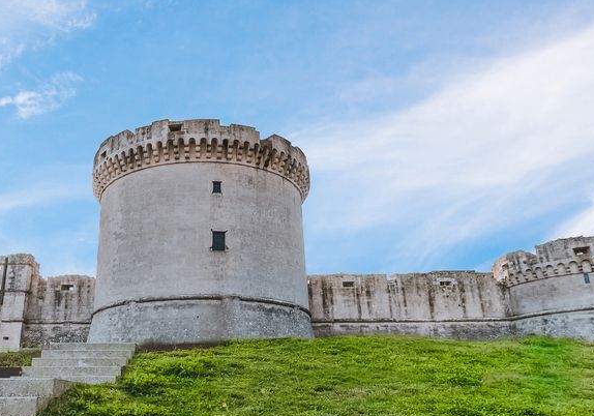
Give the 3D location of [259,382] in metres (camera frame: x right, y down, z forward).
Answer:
(-0.73, 3.27, 8.93)

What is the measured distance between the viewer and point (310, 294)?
79.1 ft

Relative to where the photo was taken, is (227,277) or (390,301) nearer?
(227,277)

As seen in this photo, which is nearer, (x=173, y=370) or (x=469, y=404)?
(x=469, y=404)

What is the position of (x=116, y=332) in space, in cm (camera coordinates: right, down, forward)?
(-620, 428, 1572)

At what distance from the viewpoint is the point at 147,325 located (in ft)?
50.6

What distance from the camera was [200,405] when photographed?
7066 millimetres

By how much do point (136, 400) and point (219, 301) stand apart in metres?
9.08

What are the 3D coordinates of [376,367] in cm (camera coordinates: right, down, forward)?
(165, 350, 1085)

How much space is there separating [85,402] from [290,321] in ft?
38.2

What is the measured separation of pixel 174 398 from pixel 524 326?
893 inches

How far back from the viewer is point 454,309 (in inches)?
1014

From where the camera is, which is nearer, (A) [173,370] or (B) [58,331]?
(A) [173,370]

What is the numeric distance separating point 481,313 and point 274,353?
1702cm

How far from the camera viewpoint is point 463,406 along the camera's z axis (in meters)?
7.71

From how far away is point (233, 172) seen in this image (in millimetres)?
17863

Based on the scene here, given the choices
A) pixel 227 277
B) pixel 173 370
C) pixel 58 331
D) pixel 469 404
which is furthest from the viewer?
pixel 58 331

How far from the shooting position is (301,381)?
9.11 m

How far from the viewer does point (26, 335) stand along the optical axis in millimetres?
21577

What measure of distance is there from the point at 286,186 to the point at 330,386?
37.4 ft

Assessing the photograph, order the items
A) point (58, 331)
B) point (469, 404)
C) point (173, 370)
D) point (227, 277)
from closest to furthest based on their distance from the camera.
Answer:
1. point (469, 404)
2. point (173, 370)
3. point (227, 277)
4. point (58, 331)

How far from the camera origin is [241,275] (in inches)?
655

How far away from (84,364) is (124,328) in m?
5.96
